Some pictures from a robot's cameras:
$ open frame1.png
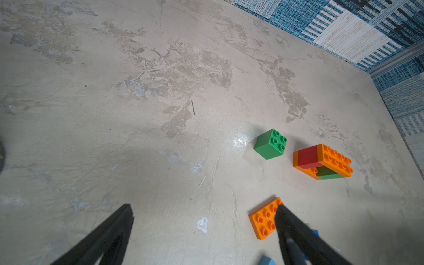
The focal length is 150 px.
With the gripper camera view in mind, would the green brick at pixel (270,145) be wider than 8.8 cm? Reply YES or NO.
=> NO.
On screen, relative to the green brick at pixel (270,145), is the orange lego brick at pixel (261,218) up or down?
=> down
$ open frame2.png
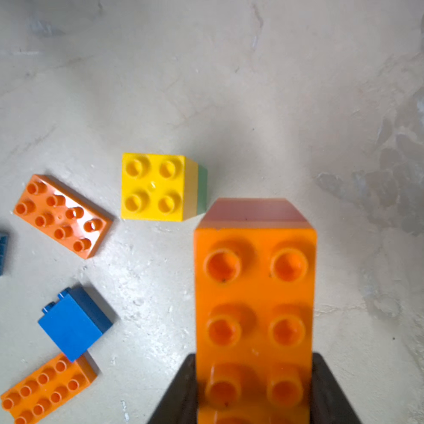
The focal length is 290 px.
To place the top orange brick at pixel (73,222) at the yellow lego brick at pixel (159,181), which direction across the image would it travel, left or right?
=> right
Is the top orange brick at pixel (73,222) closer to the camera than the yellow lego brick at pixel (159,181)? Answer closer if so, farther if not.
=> farther
